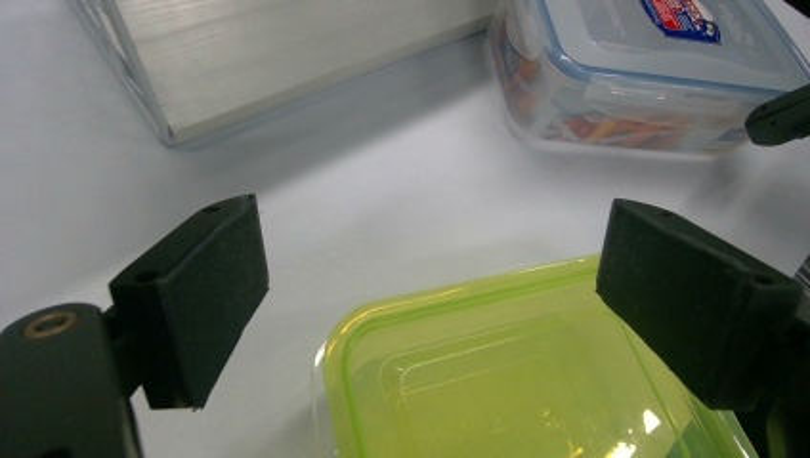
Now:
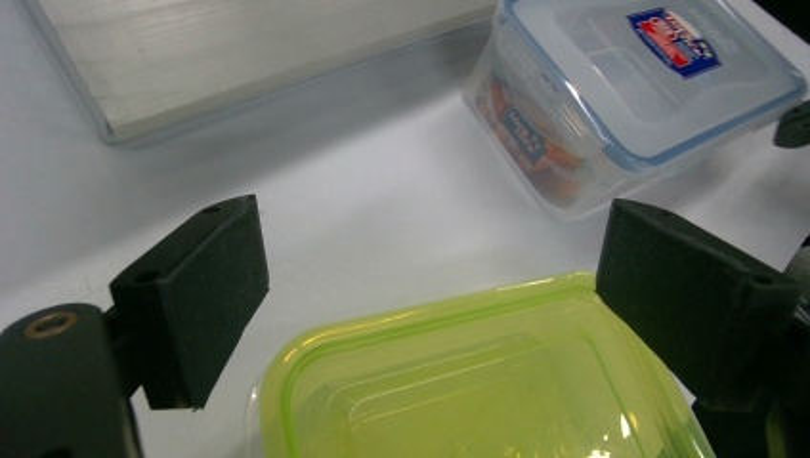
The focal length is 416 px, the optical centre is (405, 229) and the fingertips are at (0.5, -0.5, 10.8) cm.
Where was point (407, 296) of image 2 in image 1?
[442, 280]
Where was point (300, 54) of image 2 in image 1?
[336, 59]
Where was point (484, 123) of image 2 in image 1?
[507, 117]
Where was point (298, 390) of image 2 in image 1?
[354, 360]
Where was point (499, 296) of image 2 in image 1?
[526, 277]
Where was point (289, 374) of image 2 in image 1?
[347, 344]
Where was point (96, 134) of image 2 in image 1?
[157, 137]
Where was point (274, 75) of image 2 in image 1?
[312, 79]
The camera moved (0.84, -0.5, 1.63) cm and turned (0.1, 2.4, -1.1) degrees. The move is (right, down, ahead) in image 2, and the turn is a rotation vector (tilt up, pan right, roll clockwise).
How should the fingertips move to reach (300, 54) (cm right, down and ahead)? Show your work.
Same point in image 1: (336, 59)
Lens distortion: small
Corrected for the turn = (336, 59) rotated by (-0.1, -2.4, 1.1) degrees = (321, 57)
Parallax in x = 321 - 300 = 21 px
Pixels from centre = 321 - 405 = -84 px
Depth = (focal length * move right - pixels from centre * move ahead) / parallax = (416 * 0.84 - (-84) * 1.63) / 21 = (349.44 - (-136.92)) / 21 = 486.36 / 21 = 23.2 cm
Right of the camera = (x - centre x) * depth / focal length = (300 - 405) * 23.2 / 416 = -5.9 cm
Down from the camera = (y - centre y) * depth / focal length = (54 - 229) * 23.2 / 416 = -9.8 cm
Offset = (right, down, depth) - fingertips = (-5.9, -9.8, 23.2) - (0.5, -0.5, 10.8) = (-6.4, -9.3, 12.4) cm
Is that point where the fingertips would close? no
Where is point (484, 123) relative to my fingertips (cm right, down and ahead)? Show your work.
Same point in image 1: (507, 117)
Lens distortion: small
Corrected for the turn = (507, 117) rotated by (-0.1, -2.4, 1.1) degrees = (491, 121)
Parallax in x = 491 - 484 = 7 px, too small to triangulate
Depth: about 26.2 cm
Right of the camera = (x - centre x) * depth / focal length = (484 - 405) * 26.2 / 416 = 5.0 cm
Down from the camera = (y - centre y) * depth / focal length = (123 - 229) * 26.2 / 416 = -6.7 cm
Offset = (right, down, depth) - fingertips = (5.0, -6.7, 26.2) - (0.5, -0.5, 10.8) = (4.5, -6.2, 15.4) cm
Is that point where the fingertips would close? no
